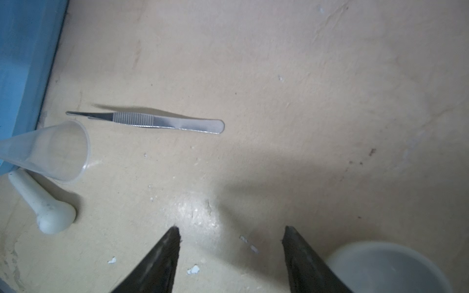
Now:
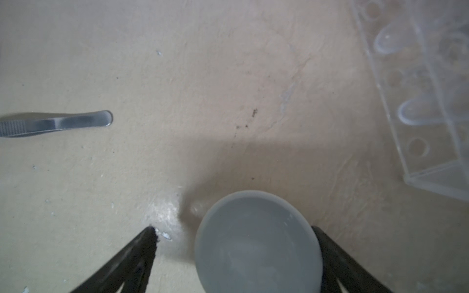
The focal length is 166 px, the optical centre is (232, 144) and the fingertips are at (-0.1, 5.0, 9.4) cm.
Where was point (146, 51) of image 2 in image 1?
[268, 74]
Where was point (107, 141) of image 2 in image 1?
[215, 146]
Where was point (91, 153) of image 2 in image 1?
[198, 154]
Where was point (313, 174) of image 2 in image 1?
[434, 231]
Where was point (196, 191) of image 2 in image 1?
[294, 215]
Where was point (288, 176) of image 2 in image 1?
[403, 225]
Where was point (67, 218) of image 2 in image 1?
[163, 207]
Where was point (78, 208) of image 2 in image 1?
[175, 200]
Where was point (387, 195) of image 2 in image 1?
out of view
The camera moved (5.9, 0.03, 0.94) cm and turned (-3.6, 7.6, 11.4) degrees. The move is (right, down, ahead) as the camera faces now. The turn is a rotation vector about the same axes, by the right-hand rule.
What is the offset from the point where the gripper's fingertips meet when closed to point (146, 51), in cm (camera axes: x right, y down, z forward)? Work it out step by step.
Match in image 1: (268, 74)
Lens distortion: small
Without the rotation = (268, 74) rotated by (3.6, -7.6, -11.4) degrees = (231, 59)
Shift in x = 231 - 146 = 85 px
Pixels from centre = 231 - 232 = -1 px
Depth = (focal length * move right - pixels from centre * move ahead) / shift = (166 * 5.9 - (-1) * 0.94) / 85 = (979.4 - (-0.94)) / 85 = 980.34 / 85 = 11.5 cm
Right of the camera: about -6.0 cm
Down from the camera: about -6.1 cm
From the fingertips = (right, down, depth) - fingertips = (-6.0, -6.1, 11.5) - (-0.1, 5.0, 9.4) = (-5.9, -11.1, 2.1) cm
Between the fingers? no
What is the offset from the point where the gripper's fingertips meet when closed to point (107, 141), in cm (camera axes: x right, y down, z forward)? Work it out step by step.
Match in image 1: (215, 146)
Lens distortion: small
Without the rotation = (215, 146) rotated by (3.6, -7.6, -11.4) degrees = (192, 141)
Shift in x = 192 - 107 = 85 px
Pixels from centre = 192 - 232 = -40 px
Depth = (focal length * move right - pixels from centre * move ahead) / shift = (166 * 5.9 - (-40) * 0.94) / 85 = (979.4 - (-37.6)) / 85 = 1017 / 85 = 12.0 cm
Right of the camera = (x - centre x) * depth / focal length = (107 - 232) * 12.0 / 166 = -9.0 cm
Down from the camera = (y - centre y) * depth / focal length = (141 - 144) * 12.0 / 166 = -0.2 cm
From the fingertips = (right, down, depth) - fingertips = (-9.0, -0.2, 12.0) - (-0.1, 5.0, 9.4) = (-8.9, -5.2, 2.6) cm
Between the fingers? no
